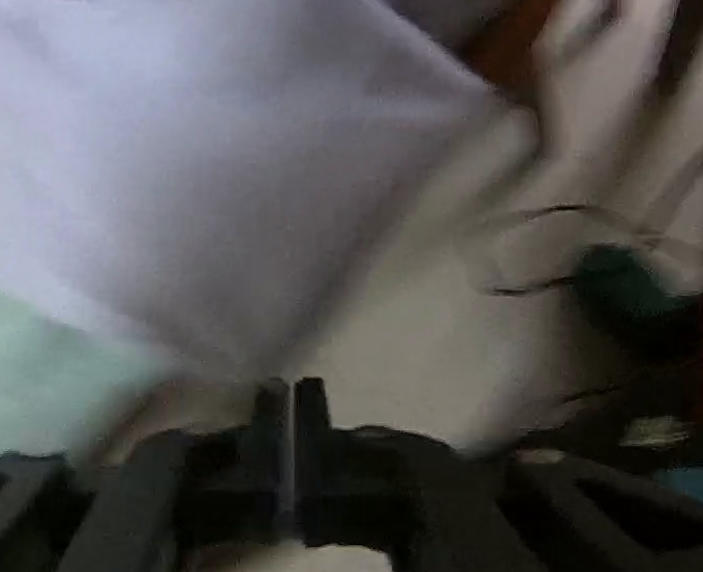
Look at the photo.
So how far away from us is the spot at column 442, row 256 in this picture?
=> About 982mm.
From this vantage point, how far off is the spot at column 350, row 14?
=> It's roughly 152mm from the lens.
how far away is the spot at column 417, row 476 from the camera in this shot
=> The spot at column 417, row 476 sits about 93mm away.
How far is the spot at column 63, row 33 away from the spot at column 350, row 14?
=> Around 67mm, point to point.
